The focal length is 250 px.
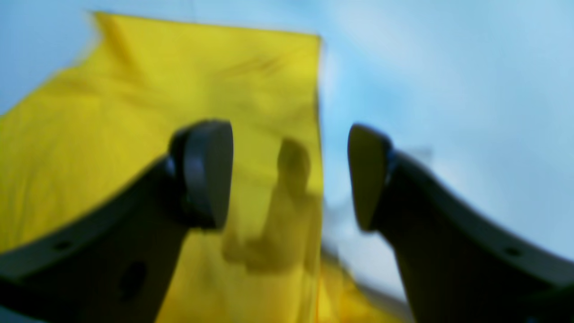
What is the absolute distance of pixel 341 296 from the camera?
197 millimetres

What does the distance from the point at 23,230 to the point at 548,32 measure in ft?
1.640

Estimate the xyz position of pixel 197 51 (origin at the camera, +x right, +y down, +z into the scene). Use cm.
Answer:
(-7.4, -9.1, 20.2)

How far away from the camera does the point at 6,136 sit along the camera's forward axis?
269mm

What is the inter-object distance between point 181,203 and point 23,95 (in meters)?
0.328

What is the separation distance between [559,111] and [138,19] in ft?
1.034

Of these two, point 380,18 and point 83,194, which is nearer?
point 380,18

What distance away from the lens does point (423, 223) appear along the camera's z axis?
0.222ft

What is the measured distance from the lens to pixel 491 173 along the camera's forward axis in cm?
15.7

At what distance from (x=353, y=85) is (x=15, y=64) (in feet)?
1.203

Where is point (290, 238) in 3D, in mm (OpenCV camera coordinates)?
(2, 63, 201)

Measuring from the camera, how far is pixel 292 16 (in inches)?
7.12

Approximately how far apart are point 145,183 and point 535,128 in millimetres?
210

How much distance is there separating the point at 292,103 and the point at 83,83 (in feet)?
0.697

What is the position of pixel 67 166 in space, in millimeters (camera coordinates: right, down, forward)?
(-234, 5, 259)

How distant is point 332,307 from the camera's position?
201 millimetres

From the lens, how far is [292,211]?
199mm

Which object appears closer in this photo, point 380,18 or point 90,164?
point 380,18

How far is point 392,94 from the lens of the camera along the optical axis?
6.62 inches

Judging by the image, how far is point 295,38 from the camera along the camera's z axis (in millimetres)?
181

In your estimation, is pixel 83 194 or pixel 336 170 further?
pixel 83 194
